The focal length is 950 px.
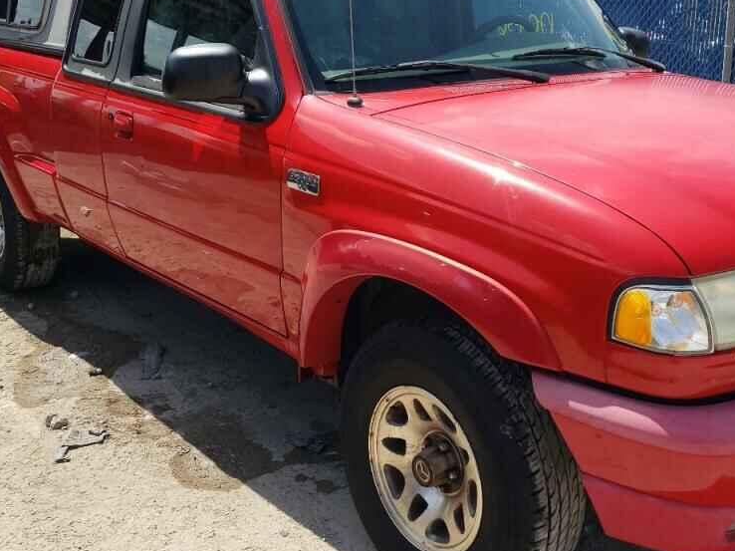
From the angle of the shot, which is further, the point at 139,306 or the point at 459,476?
the point at 139,306

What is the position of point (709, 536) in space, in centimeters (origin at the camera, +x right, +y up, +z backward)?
(77, -59, -211)

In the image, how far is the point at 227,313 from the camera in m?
3.54

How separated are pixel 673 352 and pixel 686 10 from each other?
6.37m

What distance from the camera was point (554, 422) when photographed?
90.4 inches

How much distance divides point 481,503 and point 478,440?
7.3 inches

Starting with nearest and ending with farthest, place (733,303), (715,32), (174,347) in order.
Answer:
(733,303) < (174,347) < (715,32)

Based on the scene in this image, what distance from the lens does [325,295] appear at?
9.26 feet

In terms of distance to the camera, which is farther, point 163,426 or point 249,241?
point 163,426

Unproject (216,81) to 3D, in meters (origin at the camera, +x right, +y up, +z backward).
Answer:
(-0.45, 0.59, -2.92)

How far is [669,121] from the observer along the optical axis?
2749mm

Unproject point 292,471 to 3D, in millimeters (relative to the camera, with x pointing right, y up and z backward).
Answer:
(-267, -709, -3552)

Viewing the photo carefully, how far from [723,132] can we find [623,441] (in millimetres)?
1076

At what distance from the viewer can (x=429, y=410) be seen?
261 cm

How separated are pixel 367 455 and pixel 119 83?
1870mm

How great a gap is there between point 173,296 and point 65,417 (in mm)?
1498

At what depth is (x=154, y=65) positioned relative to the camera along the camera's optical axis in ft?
12.0

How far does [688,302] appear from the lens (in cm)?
206

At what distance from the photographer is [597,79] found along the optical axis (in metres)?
3.33

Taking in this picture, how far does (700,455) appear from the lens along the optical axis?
6.64ft

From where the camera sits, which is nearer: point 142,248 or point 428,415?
point 428,415

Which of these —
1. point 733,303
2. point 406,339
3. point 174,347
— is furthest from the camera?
point 174,347

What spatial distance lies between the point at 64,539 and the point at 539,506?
164cm
